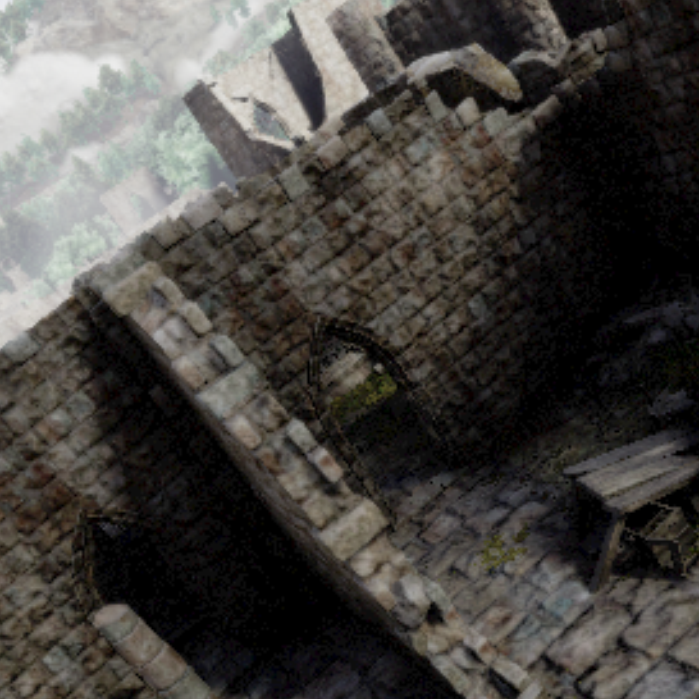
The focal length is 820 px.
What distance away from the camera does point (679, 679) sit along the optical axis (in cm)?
846

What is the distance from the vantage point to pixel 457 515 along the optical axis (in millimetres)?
14946

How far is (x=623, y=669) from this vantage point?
359 inches

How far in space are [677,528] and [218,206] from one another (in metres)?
9.02

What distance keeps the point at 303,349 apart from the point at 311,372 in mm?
433

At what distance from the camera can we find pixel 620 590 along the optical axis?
1046cm

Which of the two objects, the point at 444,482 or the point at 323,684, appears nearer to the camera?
the point at 323,684

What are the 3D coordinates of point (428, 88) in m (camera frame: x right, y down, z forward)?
(2.00, -6.02, 20.72)

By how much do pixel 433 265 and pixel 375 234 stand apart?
1304 millimetres

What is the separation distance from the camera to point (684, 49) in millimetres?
13832

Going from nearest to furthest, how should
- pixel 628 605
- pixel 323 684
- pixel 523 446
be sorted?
pixel 628 605, pixel 323 684, pixel 523 446

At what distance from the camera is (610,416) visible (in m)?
14.6

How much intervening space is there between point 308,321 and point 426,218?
9.85 ft

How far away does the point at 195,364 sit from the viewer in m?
10.0

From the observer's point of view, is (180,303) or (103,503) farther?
(103,503)

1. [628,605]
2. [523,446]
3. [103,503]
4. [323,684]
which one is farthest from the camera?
[523,446]

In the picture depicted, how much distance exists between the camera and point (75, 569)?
45.0ft

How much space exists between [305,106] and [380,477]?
25604mm

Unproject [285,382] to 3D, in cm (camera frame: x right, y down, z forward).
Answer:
(-109, 67, 1494)

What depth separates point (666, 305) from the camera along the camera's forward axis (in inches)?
609

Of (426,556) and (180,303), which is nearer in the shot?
(180,303)

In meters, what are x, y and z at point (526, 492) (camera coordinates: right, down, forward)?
(3.19, 2.59, 14.25)

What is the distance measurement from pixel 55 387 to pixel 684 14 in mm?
11569
